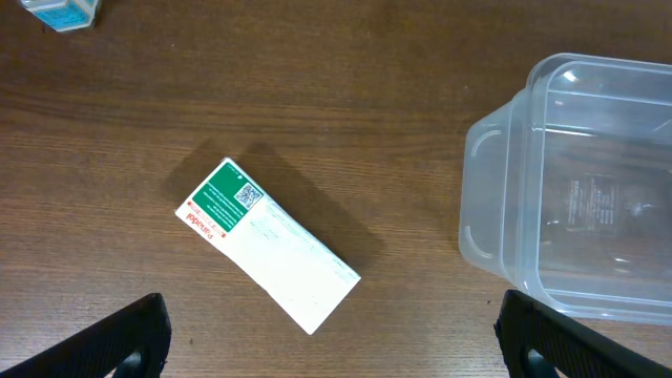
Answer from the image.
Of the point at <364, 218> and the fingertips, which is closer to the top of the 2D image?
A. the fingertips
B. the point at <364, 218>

B

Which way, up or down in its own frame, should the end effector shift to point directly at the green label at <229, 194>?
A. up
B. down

B

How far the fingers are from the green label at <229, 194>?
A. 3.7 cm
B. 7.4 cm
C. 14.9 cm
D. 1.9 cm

C

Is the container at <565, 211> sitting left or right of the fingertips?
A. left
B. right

B

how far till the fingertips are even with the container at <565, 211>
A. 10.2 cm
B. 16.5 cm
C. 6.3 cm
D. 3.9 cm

B

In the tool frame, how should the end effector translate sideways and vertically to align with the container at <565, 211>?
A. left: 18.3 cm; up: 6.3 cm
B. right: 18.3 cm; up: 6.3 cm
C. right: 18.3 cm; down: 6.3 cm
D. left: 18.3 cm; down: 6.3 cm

C

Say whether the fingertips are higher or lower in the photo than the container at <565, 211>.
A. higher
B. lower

B

